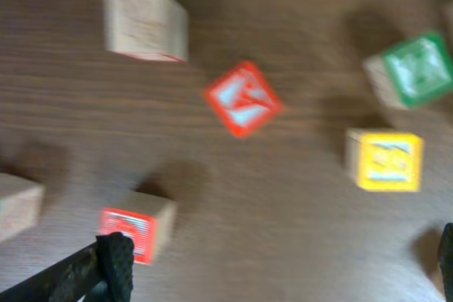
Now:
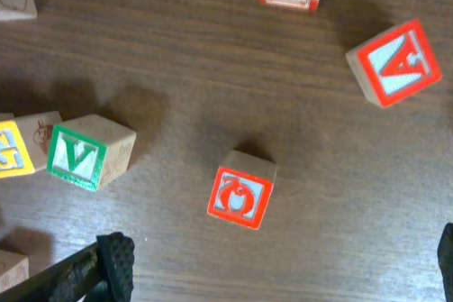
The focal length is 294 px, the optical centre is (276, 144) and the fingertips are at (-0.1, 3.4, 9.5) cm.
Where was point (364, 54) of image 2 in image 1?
[211, 94]
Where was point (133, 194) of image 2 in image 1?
[45, 245]
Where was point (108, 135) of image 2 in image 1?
[4, 190]
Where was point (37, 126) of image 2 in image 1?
out of view
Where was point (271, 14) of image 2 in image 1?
[147, 68]
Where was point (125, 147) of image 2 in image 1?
[25, 200]
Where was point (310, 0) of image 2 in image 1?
[164, 55]
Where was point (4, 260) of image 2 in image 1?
out of view
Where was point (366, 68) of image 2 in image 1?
[215, 106]
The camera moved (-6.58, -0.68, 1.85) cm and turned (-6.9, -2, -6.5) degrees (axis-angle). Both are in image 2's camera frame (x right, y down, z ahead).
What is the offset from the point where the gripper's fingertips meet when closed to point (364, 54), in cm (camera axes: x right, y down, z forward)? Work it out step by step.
In image 1: (211, 94)
Lens distortion: small
Without the rotation = (211, 94) rotated by (6.9, 2, 6.5) degrees = (228, 50)
Parallax in x = 228 - 364 = -136 px
Pixels from centre = 228 - 276 = -48 px
Depth = (focal length · move right - pixels from centre · move ahead) / parallax = (294 · (-6.58) - (-48) · 1.85) / (-136) = (-1934.52 - (-88.8)) / (-136) = -1845.72 / (-136) = 13.6 cm
Right of the camera = (x - centre x) · depth / focal length = (364 - 276) · 13.6 / 294 = 4.1 cm
Down from the camera = (y - centre y) · depth / focal length = (54 - 144) · 13.6 / 294 = -4.2 cm
Offset = (right, down, depth) - fingertips = (4.1, -4.2, 13.6) - (-0.1, 3.4, 9.5) = (4.2, -7.6, 4.1) cm
Is that point where the fingertips would close? no
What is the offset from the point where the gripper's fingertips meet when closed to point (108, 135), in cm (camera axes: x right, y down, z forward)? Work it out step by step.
In image 1: (4, 190)
Lens distortion: small
Without the rotation = (4, 190) rotated by (6.9, 2, 6.5) degrees = (22, 124)
Parallax in x = 22 - 108 = -86 px
Pixels from centre = 22 - 276 = -254 px
Depth = (focal length · move right - pixels from centre · move ahead) / parallax = (294 · (-6.58) - (-254) · 1.85) / (-86) = (-1934.52 - (-469.9)) / (-86) = -1464.62 / (-86) = 17.0 cm
Right of the camera = (x - centre x) · depth / focal length = (108 - 276) · 17.0 / 294 = -9.7 cm
Down from the camera = (y - centre y) · depth / focal length = (135 - 144) · 17.0 / 294 = -0.5 cm
Offset = (right, down, depth) - fingertips = (-9.7, -0.5, 17.0) - (-0.1, 3.4, 9.5) = (-9.6, -3.9, 7.5) cm
Is that point where the fingertips would close? no
